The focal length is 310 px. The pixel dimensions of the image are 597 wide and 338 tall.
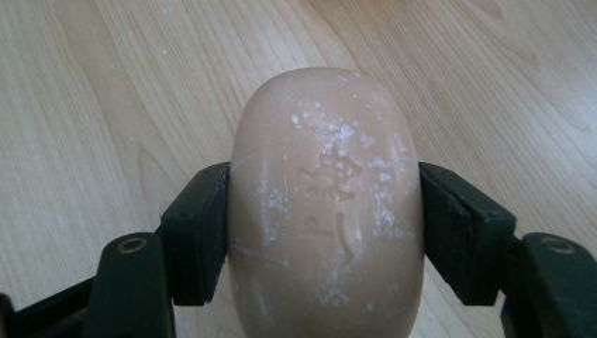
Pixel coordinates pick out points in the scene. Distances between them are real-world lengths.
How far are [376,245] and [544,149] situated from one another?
156 millimetres

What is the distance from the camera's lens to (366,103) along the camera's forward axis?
7.6 cm

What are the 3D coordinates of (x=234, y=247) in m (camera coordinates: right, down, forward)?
(-0.016, 0.019, 0.075)

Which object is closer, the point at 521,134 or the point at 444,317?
the point at 444,317

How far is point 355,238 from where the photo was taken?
6.8 cm

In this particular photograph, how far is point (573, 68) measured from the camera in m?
0.179

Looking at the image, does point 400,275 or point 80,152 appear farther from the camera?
point 80,152

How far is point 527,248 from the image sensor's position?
63 millimetres

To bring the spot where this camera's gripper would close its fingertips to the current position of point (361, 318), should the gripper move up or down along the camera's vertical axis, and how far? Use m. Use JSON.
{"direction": "down", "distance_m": 0.026}

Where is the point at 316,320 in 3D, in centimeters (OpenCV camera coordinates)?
(0.4, 3.3, 6.6)

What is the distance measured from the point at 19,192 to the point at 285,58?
154mm

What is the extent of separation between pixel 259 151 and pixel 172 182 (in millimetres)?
100

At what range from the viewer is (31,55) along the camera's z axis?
0.555 ft

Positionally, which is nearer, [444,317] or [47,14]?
[444,317]

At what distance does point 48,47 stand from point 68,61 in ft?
0.048

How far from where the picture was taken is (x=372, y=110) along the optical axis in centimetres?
7.6

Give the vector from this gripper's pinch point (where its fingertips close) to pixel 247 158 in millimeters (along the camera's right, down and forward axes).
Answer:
(-21, -9, -37)

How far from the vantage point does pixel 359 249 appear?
0.067m

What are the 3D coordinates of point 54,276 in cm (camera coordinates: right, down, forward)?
(-11.6, 5.2, 14.5)

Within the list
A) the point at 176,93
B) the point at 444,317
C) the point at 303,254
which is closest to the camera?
the point at 303,254

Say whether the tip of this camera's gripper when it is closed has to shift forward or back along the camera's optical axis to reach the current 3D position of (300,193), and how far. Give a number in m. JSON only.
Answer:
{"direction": "back", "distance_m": 0.043}

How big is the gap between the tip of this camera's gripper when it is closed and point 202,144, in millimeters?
79

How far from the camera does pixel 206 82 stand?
169mm

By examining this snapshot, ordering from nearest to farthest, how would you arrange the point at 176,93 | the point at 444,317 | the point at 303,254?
1. the point at 303,254
2. the point at 444,317
3. the point at 176,93

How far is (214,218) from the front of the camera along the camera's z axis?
74 mm

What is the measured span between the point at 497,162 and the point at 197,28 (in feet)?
0.602
